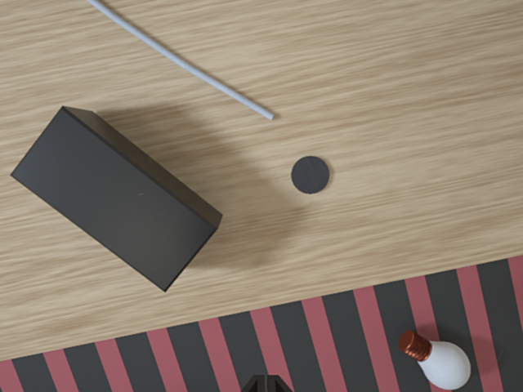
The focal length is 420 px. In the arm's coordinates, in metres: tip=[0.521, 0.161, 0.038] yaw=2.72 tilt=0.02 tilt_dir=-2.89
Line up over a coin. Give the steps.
Coin: pixel (310, 175)
Spot straight below the gripper: (259, 288)
Gap right in the picture ~ 0.026 m
Gap up in the picture ~ 0.060 m
Picture right, in the arm's axes = (cos(yaw), sin(yaw)) = (cos(2.72), sin(2.72)) = (-0.912, 0.409)
Picture up, in the arm's axes = (-sin(yaw), cos(yaw)) = (-0.409, -0.912)
Move = gap right * picture right + gap up * picture up = 0.026 * (-0.912, 0.409) + 0.060 * (-0.409, -0.912) = (-0.048, -0.044) m
New position = tip + move = (0.521, 0.161) + (-0.048, -0.044) = (0.473, 0.117) m
Distance to move = sqrt((-0.048)**2 + (-0.044)**2) = 0.065 m
Lined up before moving (within 0.02 m)? 0.065 >= 0.02, so no
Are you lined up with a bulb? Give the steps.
Bulb: pixel (437, 360)
Spot straight below the gripper: (259, 288)
Gap right in the picture ~ 0.089 m
Gap up in the picture ~ -0.031 m
Picture right, in the arm's axes = (cos(yaw), sin(yaw)) = (cos(2.72), sin(2.72)) = (-0.912, 0.409)
Picture up, in the arm's axes = (-sin(yaw), cos(yaw)) = (-0.409, -0.912)
Move = gap right * picture right + gap up * picture up = 0.089 * (-0.912, 0.409) + (-0.031) * (-0.409, -0.912) = (-0.068, 0.065) m
New position = tip + move = (0.521, 0.161) + (-0.068, 0.065) = (0.453, 0.226) m
Distance to move = sqrt((-0.068)**2 + 0.065**2) = 0.094 m
Lined up (within 0.02 m)? 0.094 >= 0.02, so no
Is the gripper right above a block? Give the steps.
Block: pixel (118, 195)
Spot straight below the gripper: (259, 288)
Gap right in the picture ~ -0.060 m
Gap up in the picture ~ 0.054 m
Picture right, in the arm's axes = (cos(yaw), sin(yaw)) = (cos(2.72), sin(2.72)) = (-0.912, 0.409)
Picture up, in the arm's axes = (-sin(yaw), cos(yaw)) = (-0.409, -0.912)
Move = gap right * picture right + gap up * picture up = -0.060 * (-0.912, 0.409) + 0.054 * (-0.409, -0.912) = (0.033, -0.074) m
New position = tip + move = (0.521, 0.161) + (0.033, -0.074) = (0.554, 0.087) m
Distance to move = sqrt(0.033**2 + (-0.074)**2) = 0.081 m
Lined up (within 0.02 m)? 0.081 >= 0.02, so no
